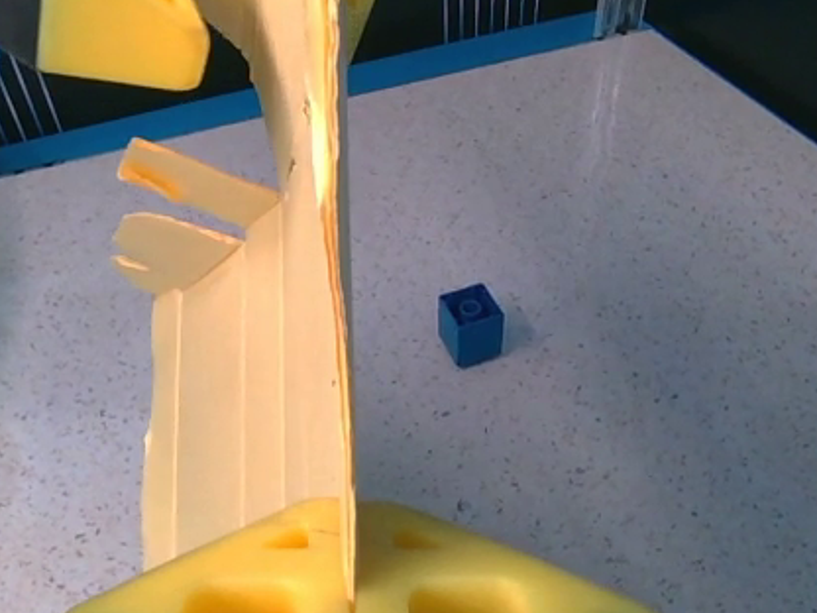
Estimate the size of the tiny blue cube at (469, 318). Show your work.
True size: about 4.8 cm
Edge pixels: (460, 289), (483, 360)
Size in the image = sqrt((483 - 460)^2 + (360 - 289)^2) = 75 px
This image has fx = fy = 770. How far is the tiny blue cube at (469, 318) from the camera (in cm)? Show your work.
Distance = focal length * true size / size in the image = 770 * 4.8 / 75 = 49.3 cm
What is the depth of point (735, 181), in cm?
62.8
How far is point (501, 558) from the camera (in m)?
0.074
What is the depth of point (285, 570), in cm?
7.3
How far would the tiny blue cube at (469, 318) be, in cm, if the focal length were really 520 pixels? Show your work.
Distance = focal length * true size / size in the image = 520 * 4.8 / 75 = 33.3 cm
